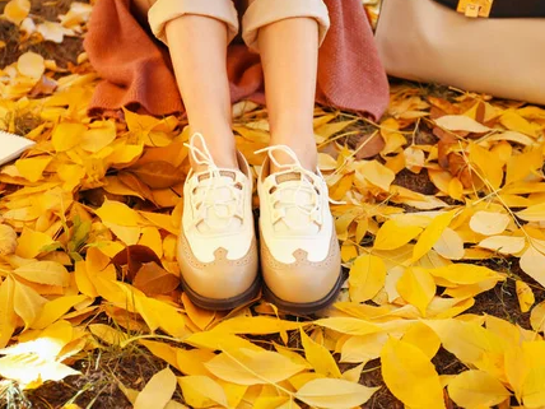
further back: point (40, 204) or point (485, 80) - Point (485, 80).
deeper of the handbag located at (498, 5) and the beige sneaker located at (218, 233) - The handbag.
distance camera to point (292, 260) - 1.26 m.
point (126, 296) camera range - 1.27 m.
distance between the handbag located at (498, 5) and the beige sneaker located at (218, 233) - 0.63 m.
